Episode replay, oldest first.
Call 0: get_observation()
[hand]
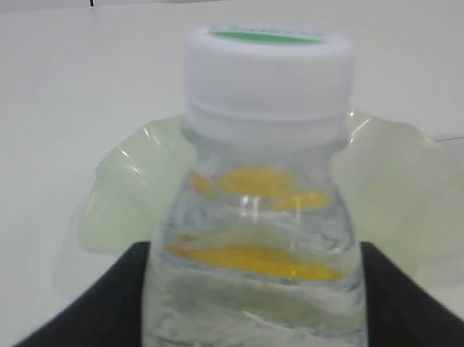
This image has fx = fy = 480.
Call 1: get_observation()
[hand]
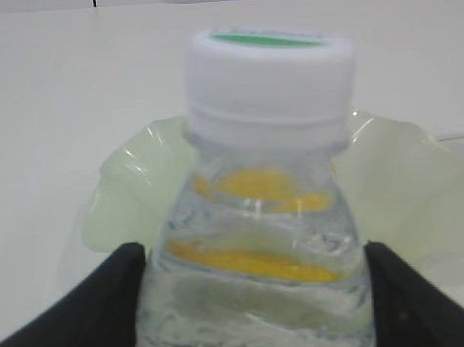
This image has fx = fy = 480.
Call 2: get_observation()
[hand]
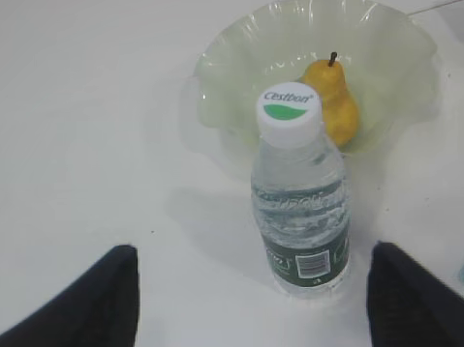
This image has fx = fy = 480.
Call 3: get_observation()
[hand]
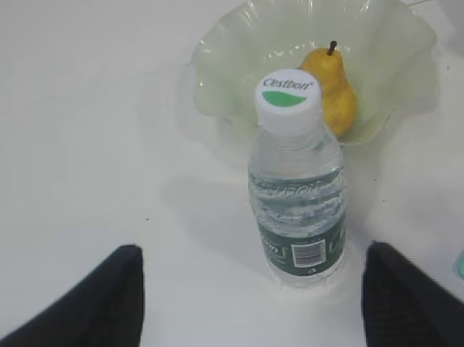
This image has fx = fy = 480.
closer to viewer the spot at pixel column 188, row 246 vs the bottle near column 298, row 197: The bottle near column 298, row 197
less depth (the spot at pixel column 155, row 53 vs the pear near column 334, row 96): The pear near column 334, row 96
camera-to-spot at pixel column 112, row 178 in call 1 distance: 285 millimetres
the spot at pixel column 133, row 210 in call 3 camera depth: 421 millimetres
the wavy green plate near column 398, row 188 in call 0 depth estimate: 307 millimetres
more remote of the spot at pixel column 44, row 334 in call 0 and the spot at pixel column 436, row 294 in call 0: The spot at pixel column 436, row 294 in call 0
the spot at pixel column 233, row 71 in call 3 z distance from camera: 469 millimetres
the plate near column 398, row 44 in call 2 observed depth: 443 millimetres
